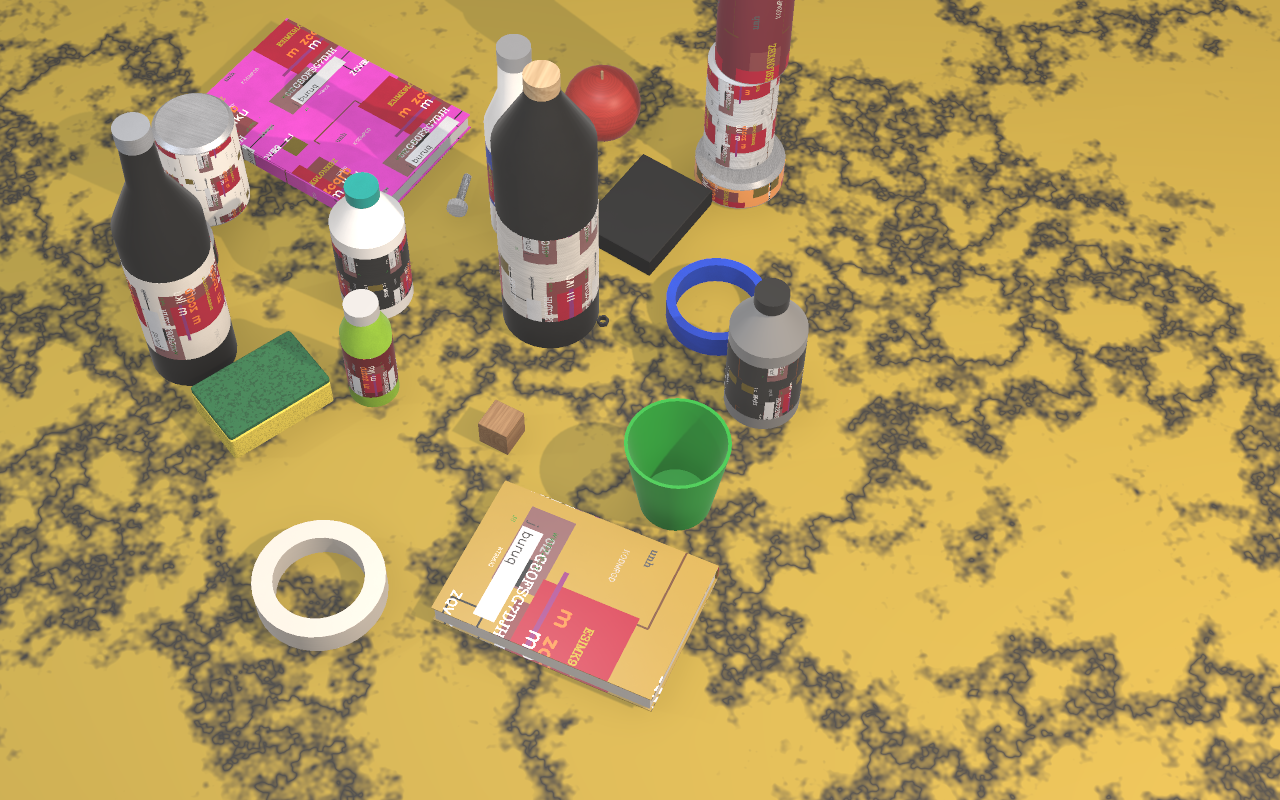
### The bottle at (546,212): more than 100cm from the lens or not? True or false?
True.

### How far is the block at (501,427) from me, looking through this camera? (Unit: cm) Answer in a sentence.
The distance between the lens and the block at (501,427) is 180cm.

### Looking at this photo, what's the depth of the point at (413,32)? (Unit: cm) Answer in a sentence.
By my estimate, the point at (413,32) is 210cm from the camera.

